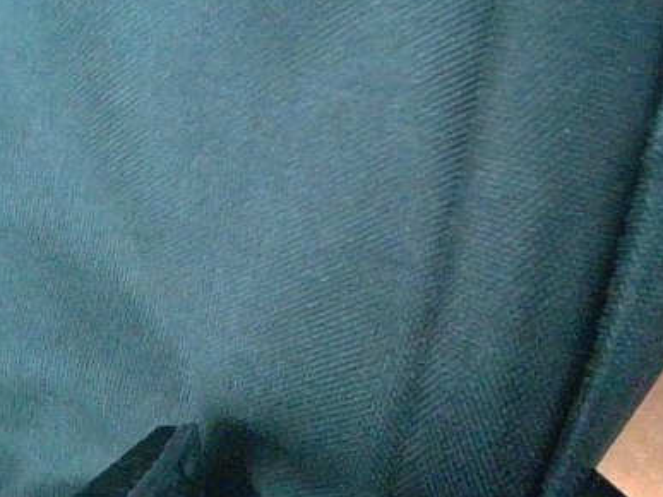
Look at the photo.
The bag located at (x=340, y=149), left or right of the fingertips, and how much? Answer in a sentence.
The left/right displacement of the bag located at (x=340, y=149) relative to the tool tip is 0.2 cm left.
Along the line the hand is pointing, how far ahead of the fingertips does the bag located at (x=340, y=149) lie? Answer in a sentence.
The fingertips would draw even with the bag located at (x=340, y=149) after a forward move of 3.3 cm.
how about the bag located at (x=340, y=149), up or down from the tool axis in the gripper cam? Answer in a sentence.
Judging by the wrist camera, the tool tip reaches alignment with the bag located at (x=340, y=149) by moving up.
